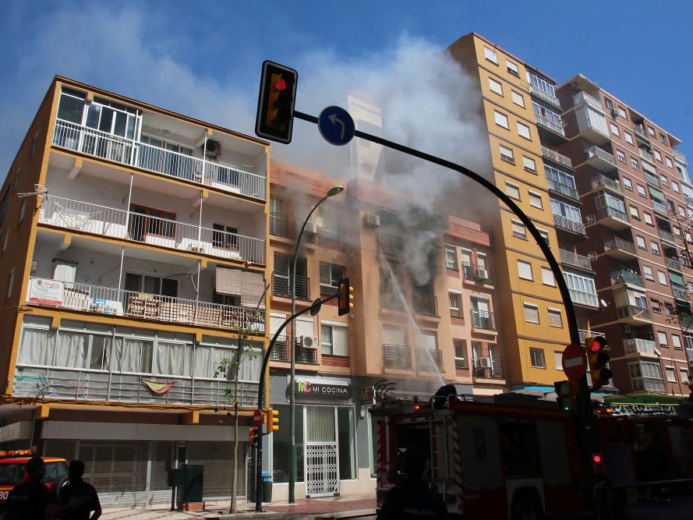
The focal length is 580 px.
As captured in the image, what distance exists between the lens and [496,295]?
32.8 meters

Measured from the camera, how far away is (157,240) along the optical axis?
2201 cm

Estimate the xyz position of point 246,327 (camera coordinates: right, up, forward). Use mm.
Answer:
(-3760, -2555, 21669)

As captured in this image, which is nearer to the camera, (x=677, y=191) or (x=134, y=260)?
(x=134, y=260)

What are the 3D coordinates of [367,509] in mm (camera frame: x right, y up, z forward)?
(603, -7174, 16607)

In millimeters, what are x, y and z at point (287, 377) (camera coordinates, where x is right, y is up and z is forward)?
(-2389, -4744, 23210)

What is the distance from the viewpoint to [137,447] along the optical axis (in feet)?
62.6

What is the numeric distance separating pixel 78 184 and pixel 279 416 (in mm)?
11725

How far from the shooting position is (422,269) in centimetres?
2900

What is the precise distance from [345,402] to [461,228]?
12353 mm

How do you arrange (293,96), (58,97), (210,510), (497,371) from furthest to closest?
(497,371), (58,97), (210,510), (293,96)

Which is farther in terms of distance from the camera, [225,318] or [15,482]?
[225,318]

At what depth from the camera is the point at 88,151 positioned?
68.9 feet

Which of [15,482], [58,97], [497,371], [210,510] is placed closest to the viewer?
[15,482]

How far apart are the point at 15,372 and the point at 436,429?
43.3 feet

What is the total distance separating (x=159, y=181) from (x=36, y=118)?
6.12 meters

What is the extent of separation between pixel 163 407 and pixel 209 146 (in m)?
11.6

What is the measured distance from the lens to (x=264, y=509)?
58.4 ft

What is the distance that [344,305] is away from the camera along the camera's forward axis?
16.8m

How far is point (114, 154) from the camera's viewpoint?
21.5 meters

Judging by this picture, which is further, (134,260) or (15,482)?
(134,260)

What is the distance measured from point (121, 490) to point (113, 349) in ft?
14.7

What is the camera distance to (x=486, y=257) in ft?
109
